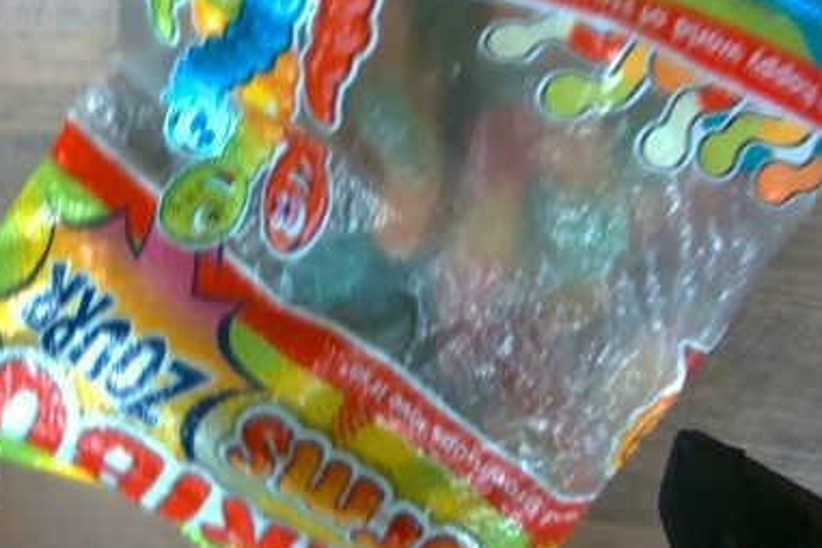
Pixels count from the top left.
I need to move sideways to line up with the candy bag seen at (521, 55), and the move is 32 mm right.
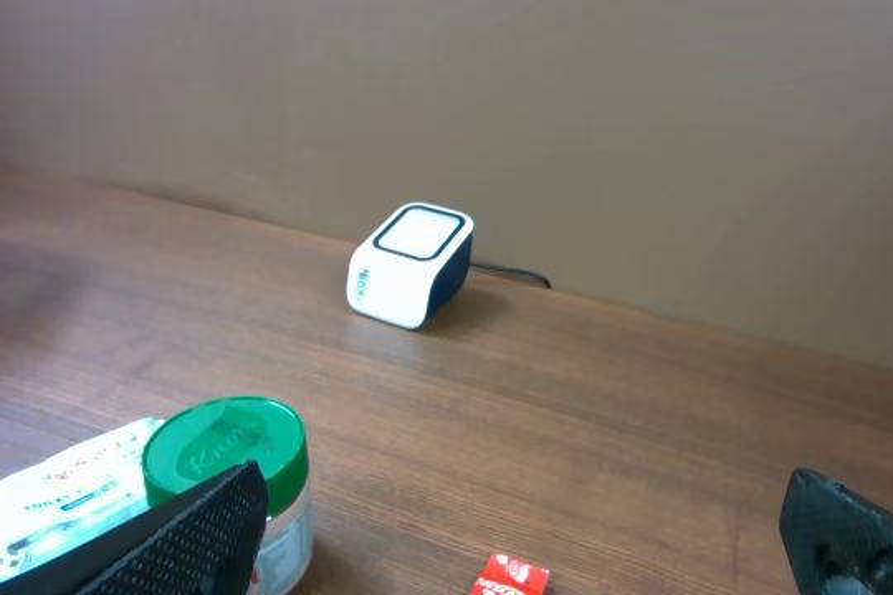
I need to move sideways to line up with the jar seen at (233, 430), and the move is 135 mm left.
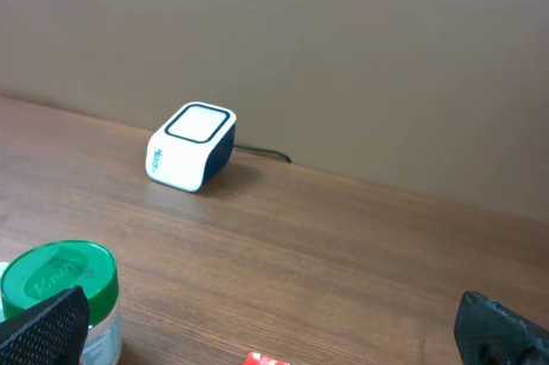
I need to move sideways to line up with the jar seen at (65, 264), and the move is 135 mm left.
